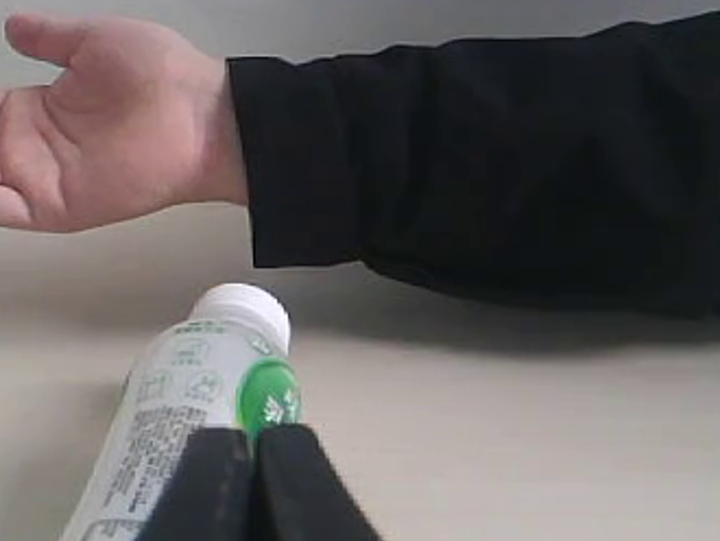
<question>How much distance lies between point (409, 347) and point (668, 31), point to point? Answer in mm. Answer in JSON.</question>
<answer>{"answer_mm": 165}</answer>
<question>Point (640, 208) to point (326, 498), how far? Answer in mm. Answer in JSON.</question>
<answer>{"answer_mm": 323}</answer>
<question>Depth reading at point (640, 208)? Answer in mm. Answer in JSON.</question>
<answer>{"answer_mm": 402}</answer>
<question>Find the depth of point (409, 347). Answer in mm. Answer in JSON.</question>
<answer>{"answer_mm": 471}</answer>
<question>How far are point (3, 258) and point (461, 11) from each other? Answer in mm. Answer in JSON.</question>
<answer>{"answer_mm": 318}</answer>
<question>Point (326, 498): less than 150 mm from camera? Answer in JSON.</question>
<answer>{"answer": true}</answer>
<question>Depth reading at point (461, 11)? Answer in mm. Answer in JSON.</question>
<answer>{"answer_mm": 668}</answer>
